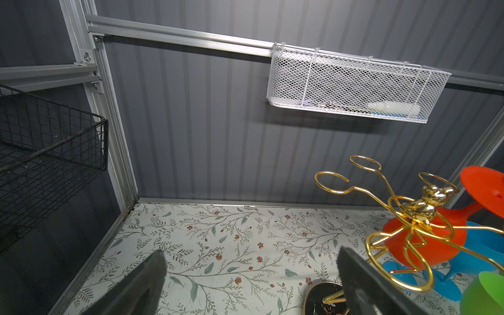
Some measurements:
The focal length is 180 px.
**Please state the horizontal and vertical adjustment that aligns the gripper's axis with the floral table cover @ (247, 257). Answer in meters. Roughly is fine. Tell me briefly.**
Go 0.01 m to the left and 0.34 m down.

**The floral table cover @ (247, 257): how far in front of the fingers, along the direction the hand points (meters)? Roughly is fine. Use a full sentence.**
Depth-wise, along the approach, the floral table cover @ (247, 257) lies in front of the fingers by 0.24 m.

